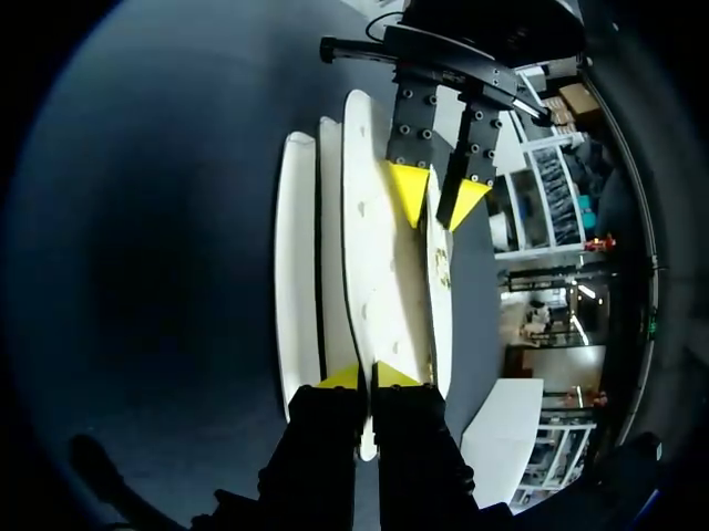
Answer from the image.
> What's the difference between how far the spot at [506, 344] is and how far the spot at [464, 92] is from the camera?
319.9 cm
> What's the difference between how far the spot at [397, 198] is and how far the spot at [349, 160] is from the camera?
3.2 cm
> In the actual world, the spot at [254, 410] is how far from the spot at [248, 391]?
1.3 cm
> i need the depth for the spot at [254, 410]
10.7 cm
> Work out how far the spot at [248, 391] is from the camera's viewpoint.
10.8 cm
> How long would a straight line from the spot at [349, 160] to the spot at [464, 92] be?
9.1 cm
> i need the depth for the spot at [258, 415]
10.9 cm
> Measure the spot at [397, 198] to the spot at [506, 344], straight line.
412.0 cm
